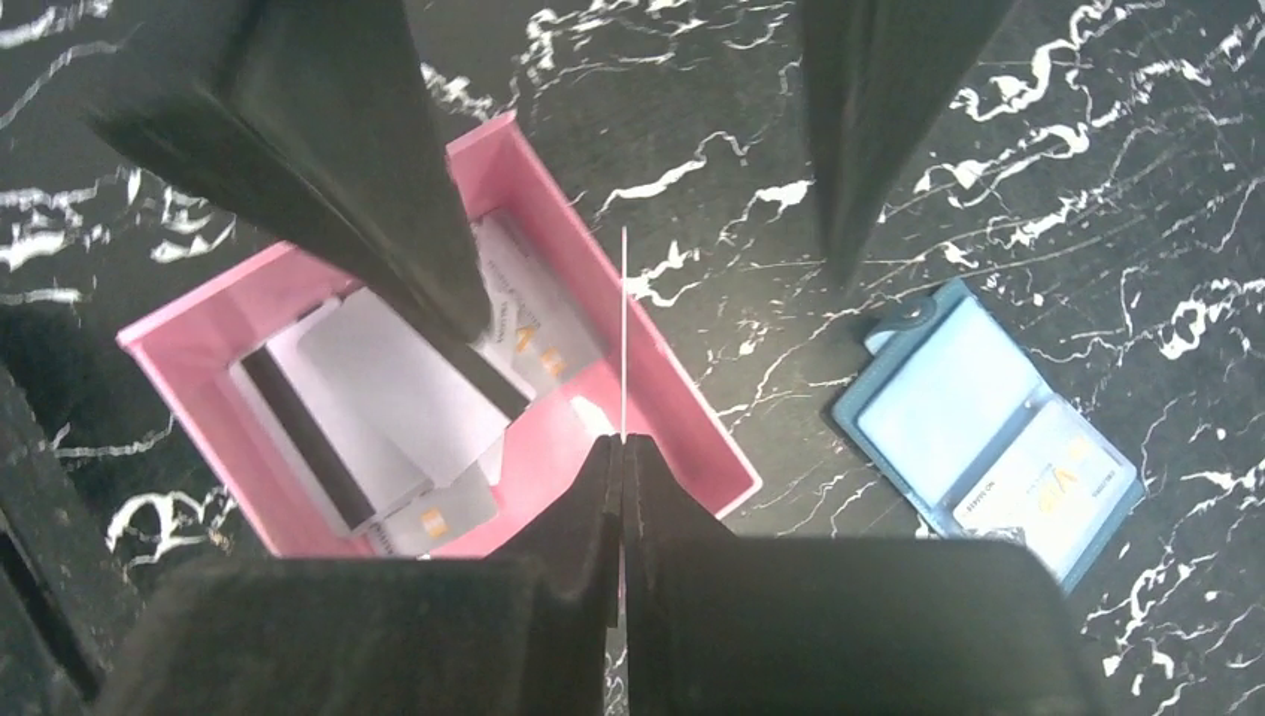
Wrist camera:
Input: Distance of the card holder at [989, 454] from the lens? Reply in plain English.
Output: Measured from the camera, the card holder at [989, 454] is 32.6 cm away.
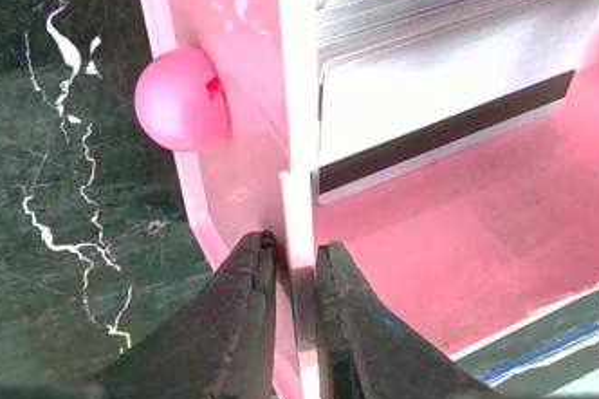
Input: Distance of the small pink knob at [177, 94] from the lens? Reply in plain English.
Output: Measured from the camera, the small pink knob at [177, 94] is 12.8 cm away.
